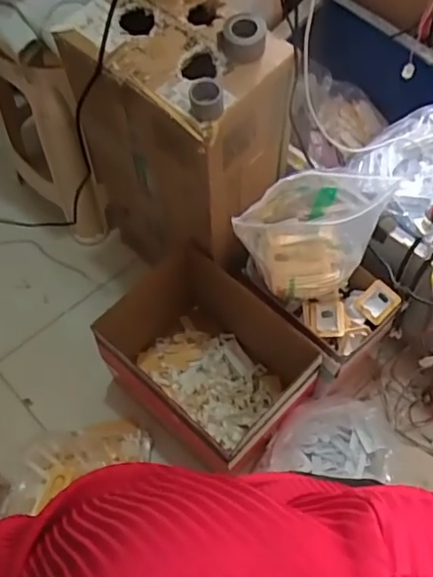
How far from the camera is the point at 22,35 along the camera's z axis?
966 millimetres

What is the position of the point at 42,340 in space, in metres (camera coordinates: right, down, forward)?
(-0.408, 0.128, 1.270)

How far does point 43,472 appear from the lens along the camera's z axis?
1056 millimetres

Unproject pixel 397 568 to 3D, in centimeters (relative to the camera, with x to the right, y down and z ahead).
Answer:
(5.7, 8.8, 15.8)

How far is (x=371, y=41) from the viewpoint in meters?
1.264

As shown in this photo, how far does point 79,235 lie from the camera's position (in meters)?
1.362

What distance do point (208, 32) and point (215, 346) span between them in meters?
0.619

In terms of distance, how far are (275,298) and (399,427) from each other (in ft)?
1.339

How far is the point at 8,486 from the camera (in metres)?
1.041

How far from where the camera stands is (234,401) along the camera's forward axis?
3.660 feet

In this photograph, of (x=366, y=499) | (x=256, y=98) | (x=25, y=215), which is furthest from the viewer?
(x=25, y=215)

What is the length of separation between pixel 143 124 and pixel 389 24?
673 millimetres

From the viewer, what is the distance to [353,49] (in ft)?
4.279

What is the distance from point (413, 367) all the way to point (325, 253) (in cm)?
35.0

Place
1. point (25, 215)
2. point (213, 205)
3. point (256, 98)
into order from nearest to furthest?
point (256, 98) < point (213, 205) < point (25, 215)

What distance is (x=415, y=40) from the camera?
122.4 cm

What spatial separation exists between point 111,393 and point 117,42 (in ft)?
2.214

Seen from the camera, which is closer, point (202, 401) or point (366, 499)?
point (366, 499)

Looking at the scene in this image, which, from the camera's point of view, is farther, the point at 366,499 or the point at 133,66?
the point at 133,66

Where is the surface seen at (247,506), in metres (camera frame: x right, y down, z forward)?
(0.014, 0.097, 0.228)

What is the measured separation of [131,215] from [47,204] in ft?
1.134

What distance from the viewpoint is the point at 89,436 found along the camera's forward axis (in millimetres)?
1105
